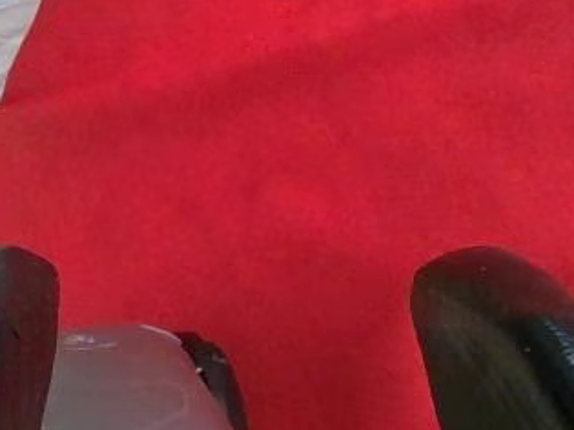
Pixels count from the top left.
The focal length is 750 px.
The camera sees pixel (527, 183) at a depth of 25.2 centimeters.
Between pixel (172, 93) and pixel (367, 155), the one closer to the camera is pixel (367, 155).
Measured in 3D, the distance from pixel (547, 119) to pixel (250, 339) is 14.8 centimeters.
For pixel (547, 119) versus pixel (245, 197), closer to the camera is pixel (547, 119).
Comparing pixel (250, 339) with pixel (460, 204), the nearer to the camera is pixel (460, 204).
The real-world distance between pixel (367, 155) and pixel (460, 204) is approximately 3.8 centimeters.
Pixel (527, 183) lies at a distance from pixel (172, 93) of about 15.5 centimeters.
